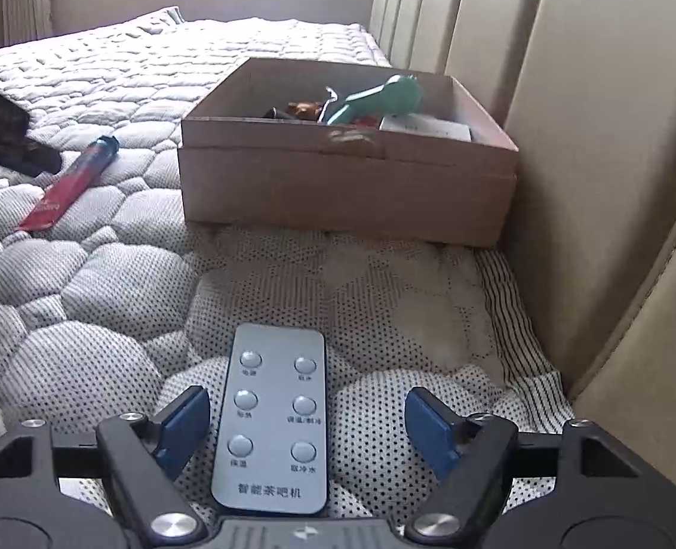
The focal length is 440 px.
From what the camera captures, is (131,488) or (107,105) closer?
(131,488)

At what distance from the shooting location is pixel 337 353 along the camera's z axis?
202 mm

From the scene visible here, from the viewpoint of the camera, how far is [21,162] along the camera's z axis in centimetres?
21.2

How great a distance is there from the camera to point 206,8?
6.172 ft

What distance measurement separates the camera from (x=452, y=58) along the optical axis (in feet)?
1.37

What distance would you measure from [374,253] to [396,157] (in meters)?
0.06

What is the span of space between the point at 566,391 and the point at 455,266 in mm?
103

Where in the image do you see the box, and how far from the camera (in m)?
[347,179], 0.254 m

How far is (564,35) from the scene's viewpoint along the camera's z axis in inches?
8.23

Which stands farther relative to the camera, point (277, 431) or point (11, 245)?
point (11, 245)

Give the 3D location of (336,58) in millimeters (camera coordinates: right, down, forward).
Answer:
(2, -398, 752)

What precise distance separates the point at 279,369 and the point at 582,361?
0.460ft

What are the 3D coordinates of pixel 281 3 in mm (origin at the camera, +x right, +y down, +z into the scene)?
(-255, -1341, 1893)

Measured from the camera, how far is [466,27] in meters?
0.38

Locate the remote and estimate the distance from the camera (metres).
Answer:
(276, 424), 0.143 metres

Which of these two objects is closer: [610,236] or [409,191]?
[610,236]

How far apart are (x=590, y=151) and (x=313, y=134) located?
14.7cm

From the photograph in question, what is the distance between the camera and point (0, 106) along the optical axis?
0.17 metres

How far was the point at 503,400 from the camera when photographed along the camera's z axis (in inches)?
7.57
